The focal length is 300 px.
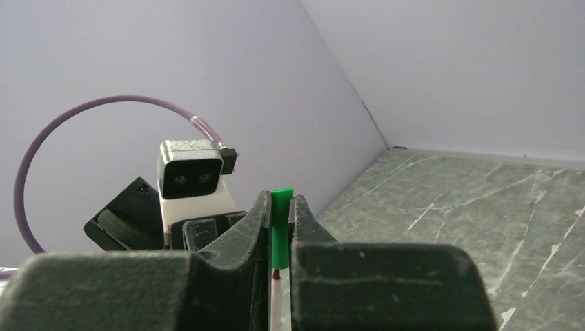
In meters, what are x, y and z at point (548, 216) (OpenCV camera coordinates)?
(0.384, 0.081, 0.453)

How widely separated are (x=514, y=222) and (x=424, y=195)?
190mm

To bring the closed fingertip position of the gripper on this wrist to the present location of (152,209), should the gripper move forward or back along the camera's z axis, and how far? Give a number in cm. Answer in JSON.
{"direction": "forward", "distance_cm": 12.6}

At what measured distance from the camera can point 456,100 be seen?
0.626 meters

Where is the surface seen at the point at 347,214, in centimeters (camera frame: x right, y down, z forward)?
(12.6, 12.8, 76.6)

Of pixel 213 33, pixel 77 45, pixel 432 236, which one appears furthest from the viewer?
pixel 213 33

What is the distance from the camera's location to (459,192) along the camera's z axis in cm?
60.1

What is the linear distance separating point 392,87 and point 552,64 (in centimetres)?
33.6

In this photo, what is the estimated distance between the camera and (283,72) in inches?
30.43

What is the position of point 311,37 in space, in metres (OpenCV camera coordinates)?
(0.036, -0.337, 0.795)

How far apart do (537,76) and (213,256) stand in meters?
0.590

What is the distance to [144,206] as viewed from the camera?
0.274 metres

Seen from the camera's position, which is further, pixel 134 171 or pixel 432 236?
pixel 134 171

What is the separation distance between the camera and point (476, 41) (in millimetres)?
508

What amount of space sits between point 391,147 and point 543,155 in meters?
0.412

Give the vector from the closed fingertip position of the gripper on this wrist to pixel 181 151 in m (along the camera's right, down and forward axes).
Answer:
(-0.079, -0.028, 0.067)

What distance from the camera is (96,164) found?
62.2 centimetres

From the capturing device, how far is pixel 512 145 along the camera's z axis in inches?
23.38

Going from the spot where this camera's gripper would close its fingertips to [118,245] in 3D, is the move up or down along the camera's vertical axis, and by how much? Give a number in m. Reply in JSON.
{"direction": "down", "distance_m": 0.053}

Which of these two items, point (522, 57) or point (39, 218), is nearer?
point (522, 57)

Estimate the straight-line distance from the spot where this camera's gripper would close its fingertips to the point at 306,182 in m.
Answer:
0.686

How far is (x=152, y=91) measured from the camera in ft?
2.141

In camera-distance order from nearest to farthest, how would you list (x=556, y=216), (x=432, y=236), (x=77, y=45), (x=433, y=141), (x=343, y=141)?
(x=556, y=216) → (x=432, y=236) → (x=77, y=45) → (x=433, y=141) → (x=343, y=141)

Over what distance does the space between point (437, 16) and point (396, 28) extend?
0.313ft

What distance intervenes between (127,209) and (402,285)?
28.9 centimetres

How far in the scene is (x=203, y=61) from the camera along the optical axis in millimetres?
690
